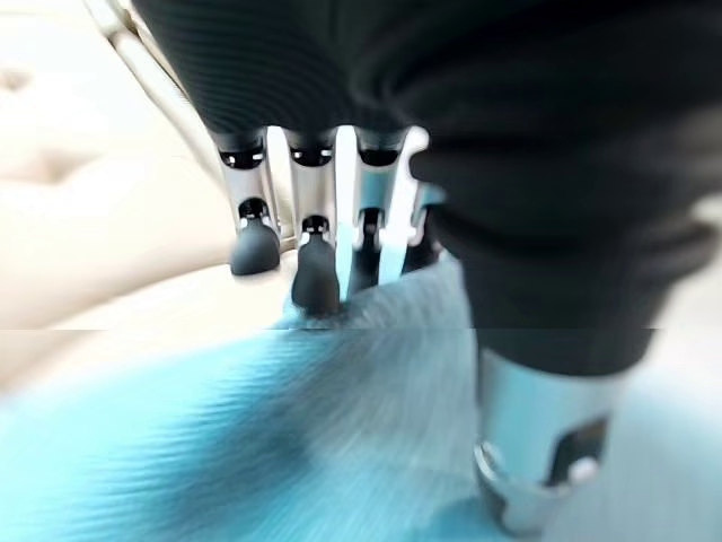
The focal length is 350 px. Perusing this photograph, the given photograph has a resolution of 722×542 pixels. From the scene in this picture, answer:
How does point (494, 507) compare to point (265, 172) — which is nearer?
point (494, 507)

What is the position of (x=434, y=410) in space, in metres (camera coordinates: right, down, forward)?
(0.020, 0.036, 0.108)

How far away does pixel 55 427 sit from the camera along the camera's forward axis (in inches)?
3.68

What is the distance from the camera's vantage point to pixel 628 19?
36mm

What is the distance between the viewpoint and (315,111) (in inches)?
2.91

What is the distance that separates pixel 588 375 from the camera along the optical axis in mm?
65

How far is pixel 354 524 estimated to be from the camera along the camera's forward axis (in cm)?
9.9

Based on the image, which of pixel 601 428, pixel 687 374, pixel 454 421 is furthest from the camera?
pixel 687 374

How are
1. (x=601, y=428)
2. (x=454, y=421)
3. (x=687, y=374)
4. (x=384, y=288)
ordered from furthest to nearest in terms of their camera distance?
(x=687, y=374), (x=384, y=288), (x=454, y=421), (x=601, y=428)

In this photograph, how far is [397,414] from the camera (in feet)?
0.355

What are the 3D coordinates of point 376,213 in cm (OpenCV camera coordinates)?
(0.3, -3.1, 14.1)

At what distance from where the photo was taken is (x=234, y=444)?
0.341 feet

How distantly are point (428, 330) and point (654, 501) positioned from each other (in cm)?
12.3

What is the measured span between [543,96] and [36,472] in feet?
0.425

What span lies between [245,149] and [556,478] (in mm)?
127

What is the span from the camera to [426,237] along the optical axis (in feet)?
0.421

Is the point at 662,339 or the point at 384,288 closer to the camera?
the point at 384,288

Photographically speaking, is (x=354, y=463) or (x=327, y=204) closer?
(x=354, y=463)

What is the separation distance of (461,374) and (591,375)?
5.2 cm

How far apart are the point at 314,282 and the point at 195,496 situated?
73 millimetres

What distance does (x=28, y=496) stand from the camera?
0.082 m

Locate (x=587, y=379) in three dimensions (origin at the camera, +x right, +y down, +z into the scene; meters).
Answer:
(0.041, 0.016, 0.066)
